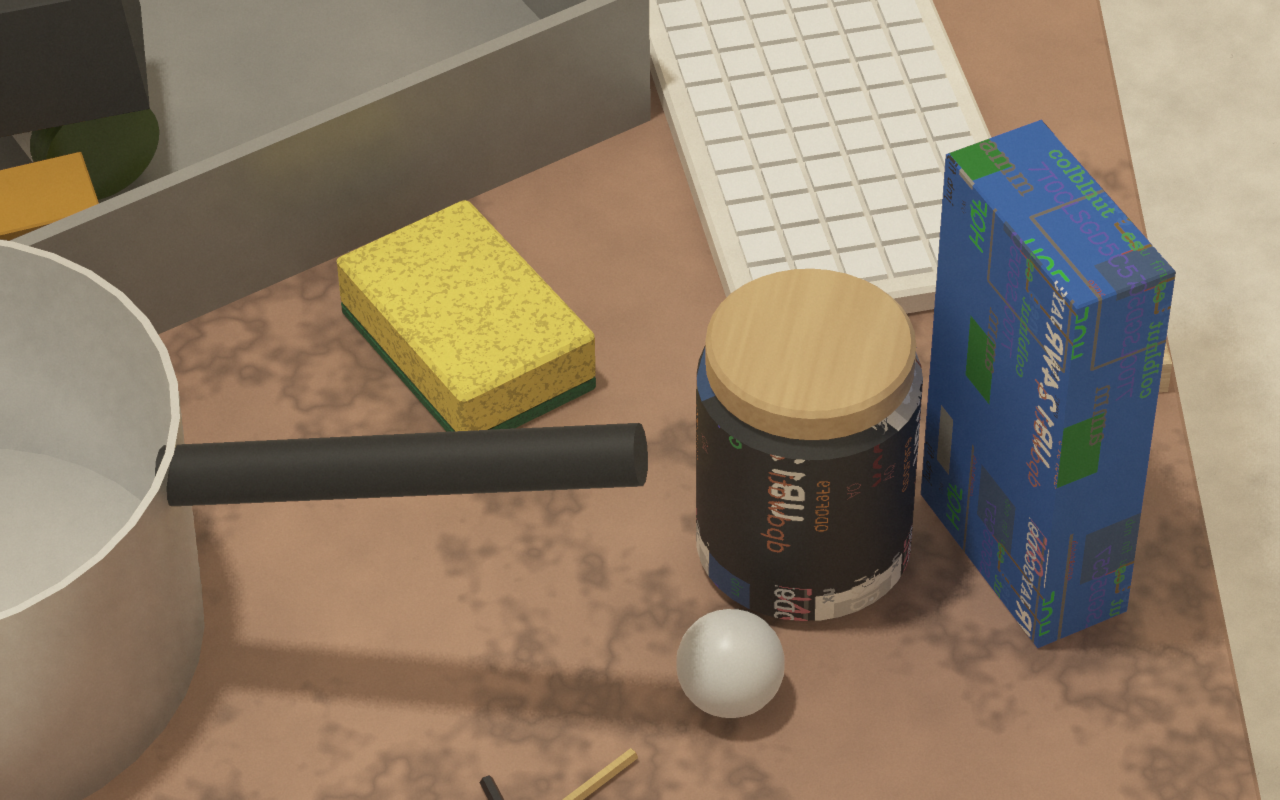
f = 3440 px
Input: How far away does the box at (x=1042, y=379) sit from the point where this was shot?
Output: 120 cm.
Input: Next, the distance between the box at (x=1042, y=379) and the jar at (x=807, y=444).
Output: 9 cm.
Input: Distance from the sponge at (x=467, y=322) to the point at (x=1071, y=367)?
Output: 29 cm.
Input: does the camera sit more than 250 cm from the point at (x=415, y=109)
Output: No.
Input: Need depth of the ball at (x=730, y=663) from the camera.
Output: 124 cm.
